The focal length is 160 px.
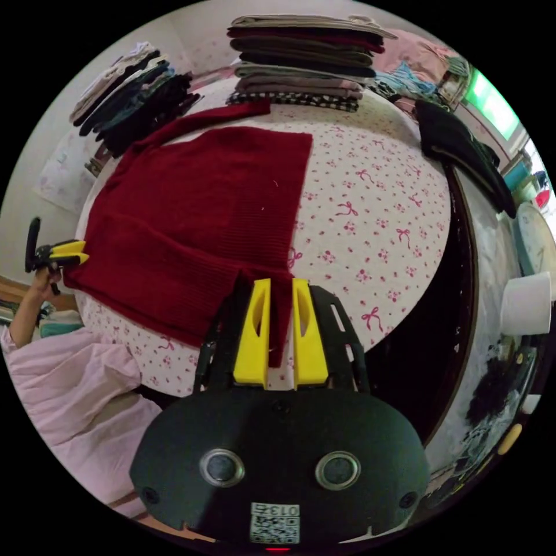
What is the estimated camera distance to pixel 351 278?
187 millimetres

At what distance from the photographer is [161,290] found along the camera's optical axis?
18.9 cm

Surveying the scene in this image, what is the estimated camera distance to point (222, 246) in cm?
19.9

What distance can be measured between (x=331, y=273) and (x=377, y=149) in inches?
11.14

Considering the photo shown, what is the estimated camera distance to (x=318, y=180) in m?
0.215

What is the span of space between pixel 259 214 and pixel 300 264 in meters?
0.085

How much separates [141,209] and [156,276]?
0.561 ft

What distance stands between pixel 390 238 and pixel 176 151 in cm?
45.5

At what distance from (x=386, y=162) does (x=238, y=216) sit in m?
0.286

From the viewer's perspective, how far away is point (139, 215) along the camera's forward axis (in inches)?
9.21

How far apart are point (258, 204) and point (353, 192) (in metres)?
0.141

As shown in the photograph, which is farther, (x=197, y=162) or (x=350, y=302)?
(x=197, y=162)

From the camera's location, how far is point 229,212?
0.210 metres

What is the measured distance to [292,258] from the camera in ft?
0.652

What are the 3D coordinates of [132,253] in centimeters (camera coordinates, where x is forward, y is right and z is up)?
(20.0, -23.2, 4.6)

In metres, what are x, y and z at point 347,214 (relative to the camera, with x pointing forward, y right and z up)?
(0.202, 0.097, 0.093)

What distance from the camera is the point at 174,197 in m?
0.229

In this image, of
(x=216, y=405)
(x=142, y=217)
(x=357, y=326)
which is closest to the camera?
(x=216, y=405)

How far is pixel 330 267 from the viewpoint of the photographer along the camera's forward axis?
19.2cm

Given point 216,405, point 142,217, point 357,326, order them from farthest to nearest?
point 142,217 → point 357,326 → point 216,405

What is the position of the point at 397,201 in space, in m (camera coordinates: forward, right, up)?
(0.197, 0.191, 0.126)

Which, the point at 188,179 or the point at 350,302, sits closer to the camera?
the point at 350,302
